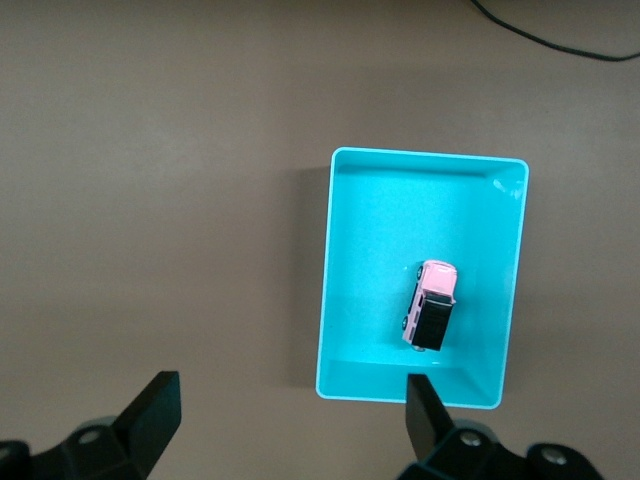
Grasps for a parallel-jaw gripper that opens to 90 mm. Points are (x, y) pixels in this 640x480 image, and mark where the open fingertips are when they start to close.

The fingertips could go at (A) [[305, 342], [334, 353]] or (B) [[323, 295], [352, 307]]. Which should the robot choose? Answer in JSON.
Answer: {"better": "A", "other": "off_balance"}

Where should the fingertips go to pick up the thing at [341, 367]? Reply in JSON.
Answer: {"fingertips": [[305, 350], [334, 358]]}

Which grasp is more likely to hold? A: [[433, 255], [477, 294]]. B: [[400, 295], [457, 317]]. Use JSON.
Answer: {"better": "B", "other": "slips"}

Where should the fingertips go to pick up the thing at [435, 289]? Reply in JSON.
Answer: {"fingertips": [[404, 297], [452, 316]]}

